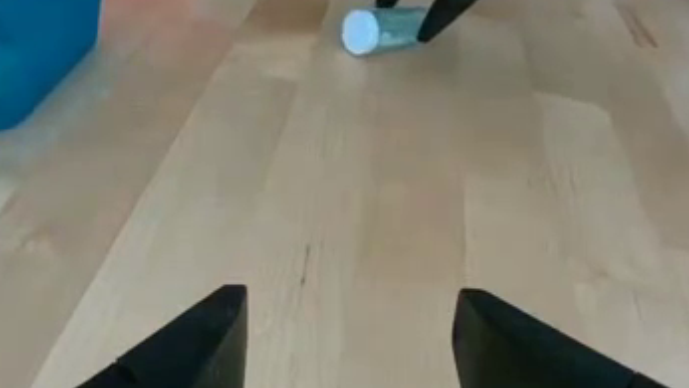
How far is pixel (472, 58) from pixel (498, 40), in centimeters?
roughly 4.5 centimeters
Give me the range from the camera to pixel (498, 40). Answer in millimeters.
roughly 471 millimeters
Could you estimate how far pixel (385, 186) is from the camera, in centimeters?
roughly 31.0 centimeters
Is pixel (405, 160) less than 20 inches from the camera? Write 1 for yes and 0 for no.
1
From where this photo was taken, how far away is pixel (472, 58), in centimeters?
roughly 43.9 centimeters
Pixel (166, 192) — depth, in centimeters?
roughly 27.4 centimeters
